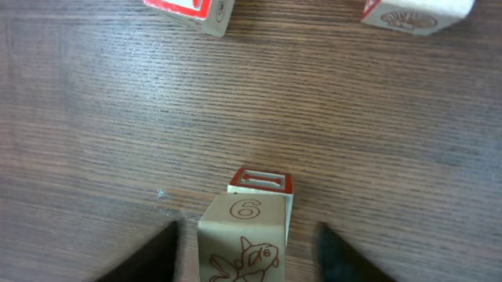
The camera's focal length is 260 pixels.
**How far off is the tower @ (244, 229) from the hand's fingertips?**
0.010m

